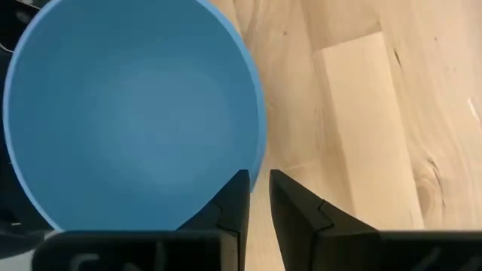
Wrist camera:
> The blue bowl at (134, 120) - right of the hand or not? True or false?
False.
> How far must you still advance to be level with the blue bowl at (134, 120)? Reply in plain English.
Close to 2.8 in.
